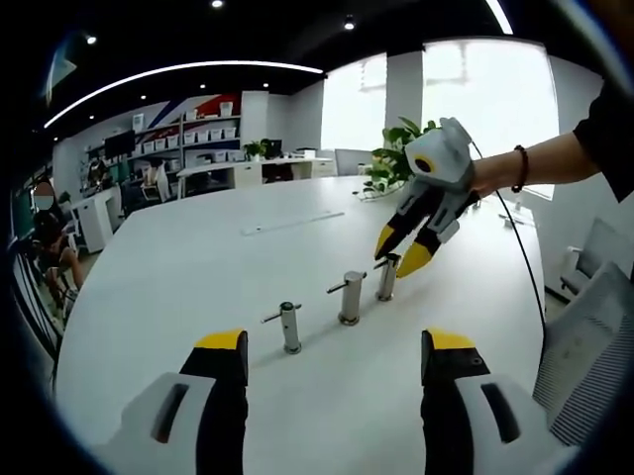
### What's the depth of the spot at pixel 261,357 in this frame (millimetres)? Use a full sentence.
From the lens, the spot at pixel 261,357 is about 183 mm away.

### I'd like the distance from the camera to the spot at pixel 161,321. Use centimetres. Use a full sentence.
The z-distance from the camera to the spot at pixel 161,321 is 19.7 cm.

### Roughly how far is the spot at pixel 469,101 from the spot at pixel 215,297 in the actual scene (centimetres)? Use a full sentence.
In the real scene, the spot at pixel 469,101 and the spot at pixel 215,297 are separated by 284.3 cm, point to point.

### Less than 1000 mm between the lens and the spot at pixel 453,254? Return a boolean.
true

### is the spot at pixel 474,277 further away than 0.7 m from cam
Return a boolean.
false

